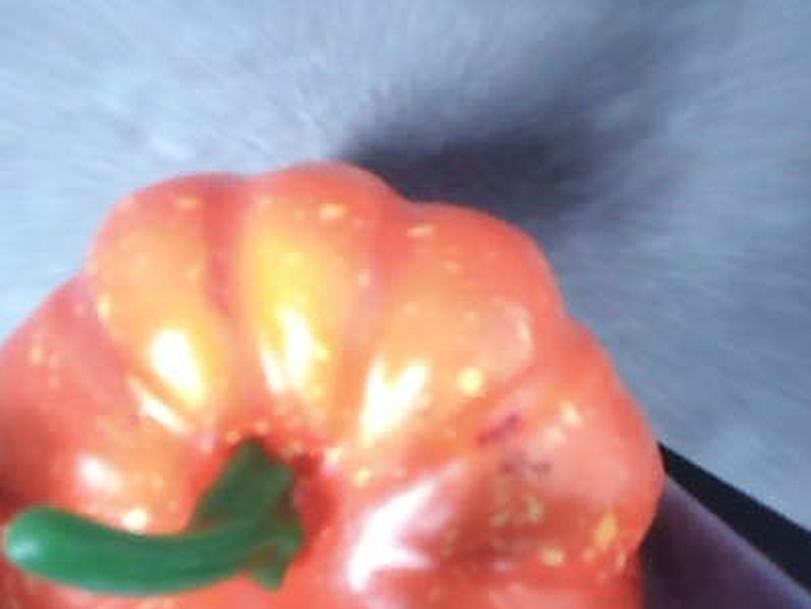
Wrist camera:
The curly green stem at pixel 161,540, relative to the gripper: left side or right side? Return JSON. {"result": "left"}
